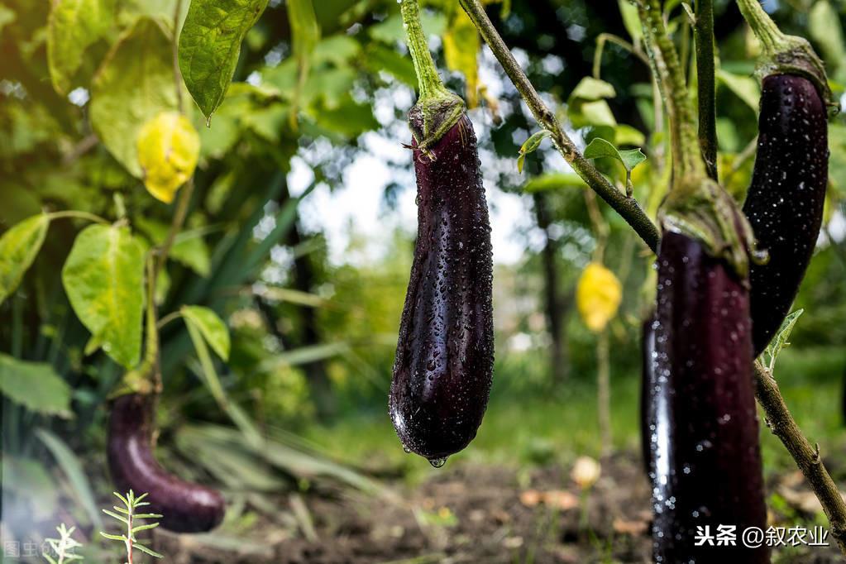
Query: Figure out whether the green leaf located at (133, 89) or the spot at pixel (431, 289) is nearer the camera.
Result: spot at pixel (431, 289)
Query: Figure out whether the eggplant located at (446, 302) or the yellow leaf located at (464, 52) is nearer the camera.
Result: eggplant
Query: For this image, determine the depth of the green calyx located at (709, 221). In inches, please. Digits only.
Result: 20.9
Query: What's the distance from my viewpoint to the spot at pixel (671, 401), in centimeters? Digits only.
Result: 53.2
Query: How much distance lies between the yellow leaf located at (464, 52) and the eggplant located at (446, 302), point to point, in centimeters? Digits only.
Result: 34.0
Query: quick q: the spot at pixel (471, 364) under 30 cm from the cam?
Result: no
